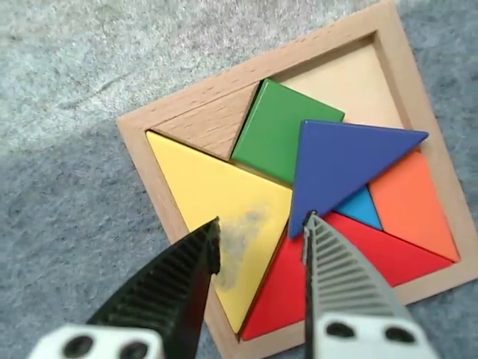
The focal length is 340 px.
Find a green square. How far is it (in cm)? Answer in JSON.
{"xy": [267, 142], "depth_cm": 13.8}
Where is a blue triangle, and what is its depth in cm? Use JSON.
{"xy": [340, 156], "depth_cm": 13.0}
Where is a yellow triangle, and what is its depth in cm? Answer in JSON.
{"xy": [210, 187], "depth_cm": 14.1}
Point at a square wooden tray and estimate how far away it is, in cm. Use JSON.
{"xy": [359, 57], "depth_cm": 14.0}
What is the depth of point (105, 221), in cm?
15.4
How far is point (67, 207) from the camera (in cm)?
15.4
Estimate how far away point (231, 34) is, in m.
0.144
